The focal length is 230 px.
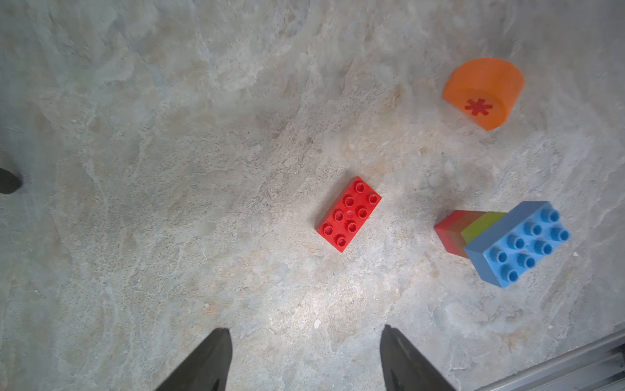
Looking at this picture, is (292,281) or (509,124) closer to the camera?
(292,281)

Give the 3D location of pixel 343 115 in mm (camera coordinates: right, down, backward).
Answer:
(30, -73, -229)

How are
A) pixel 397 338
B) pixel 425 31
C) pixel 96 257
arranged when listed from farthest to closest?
pixel 425 31 → pixel 96 257 → pixel 397 338

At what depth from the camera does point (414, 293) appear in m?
0.236

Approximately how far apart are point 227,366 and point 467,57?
31.7 cm

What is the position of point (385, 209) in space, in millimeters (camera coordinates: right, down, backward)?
(75, 14, -233)

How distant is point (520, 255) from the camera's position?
0.542ft

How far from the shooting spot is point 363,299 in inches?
9.04

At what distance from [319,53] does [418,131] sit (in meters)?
0.123

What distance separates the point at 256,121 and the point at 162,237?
13.7 cm

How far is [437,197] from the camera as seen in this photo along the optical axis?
0.239 metres

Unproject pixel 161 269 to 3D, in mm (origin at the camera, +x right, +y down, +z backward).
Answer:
(-144, 67, -208)

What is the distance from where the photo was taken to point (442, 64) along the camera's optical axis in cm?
24.0

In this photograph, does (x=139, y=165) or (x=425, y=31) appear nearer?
(x=139, y=165)

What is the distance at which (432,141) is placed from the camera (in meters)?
0.239

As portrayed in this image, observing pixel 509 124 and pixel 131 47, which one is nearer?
pixel 131 47

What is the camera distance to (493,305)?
0.246m

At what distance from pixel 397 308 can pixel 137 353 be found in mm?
260

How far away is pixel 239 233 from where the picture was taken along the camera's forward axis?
0.710ft

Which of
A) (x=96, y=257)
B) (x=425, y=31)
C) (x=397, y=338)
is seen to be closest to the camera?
(x=397, y=338)

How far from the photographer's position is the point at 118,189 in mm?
205

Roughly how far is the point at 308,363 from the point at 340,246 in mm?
122

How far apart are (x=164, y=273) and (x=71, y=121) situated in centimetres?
15.3
